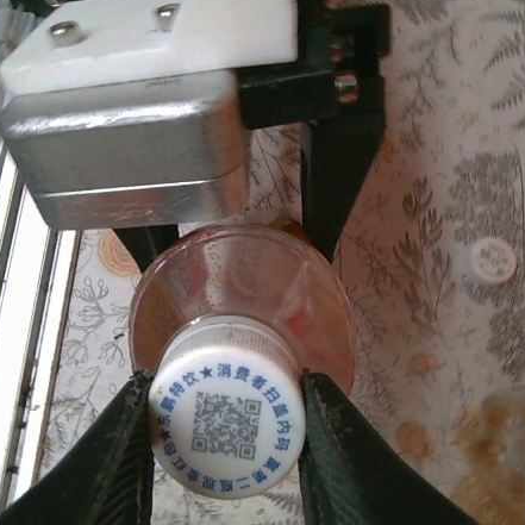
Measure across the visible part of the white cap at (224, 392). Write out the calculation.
Physical size ≈ 3.6 cm
Endpoints: (218, 316), (234, 497)
Apparent size = √((234 - 218)² + (497 - 316)²) = 182 px
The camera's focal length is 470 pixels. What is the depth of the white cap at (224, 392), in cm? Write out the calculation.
Depth = focal length × physical size / apparent size = 470 × 3.6 / 182 = 9.3 cm
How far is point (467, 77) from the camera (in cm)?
32.7
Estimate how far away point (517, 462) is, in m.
0.268
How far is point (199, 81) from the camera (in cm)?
7.3
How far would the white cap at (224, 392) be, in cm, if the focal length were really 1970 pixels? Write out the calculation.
Depth = focal length × physical size / apparent size = 1970 × 3.6 / 182 = 39.0 cm
